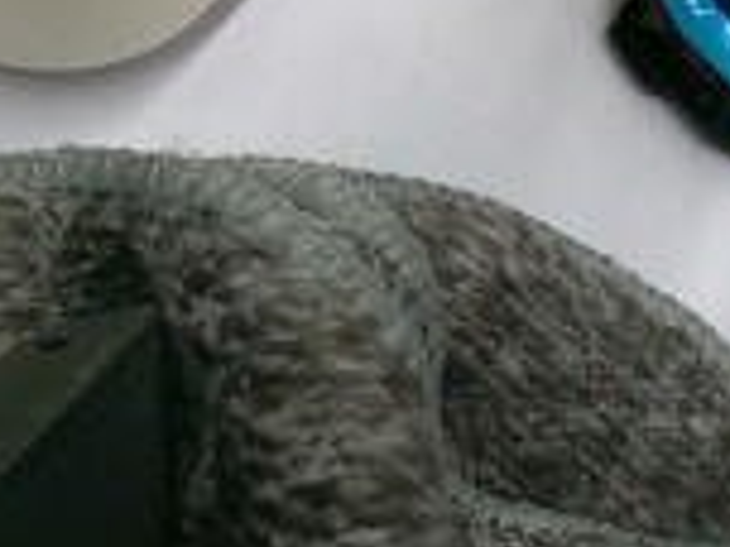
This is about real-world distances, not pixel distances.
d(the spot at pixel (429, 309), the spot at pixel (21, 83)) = 11.6 centimetres
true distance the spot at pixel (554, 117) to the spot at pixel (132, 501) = 12.8 centimetres
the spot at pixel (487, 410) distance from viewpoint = 13.3 centimetres
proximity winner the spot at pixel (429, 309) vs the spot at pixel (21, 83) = the spot at pixel (429, 309)
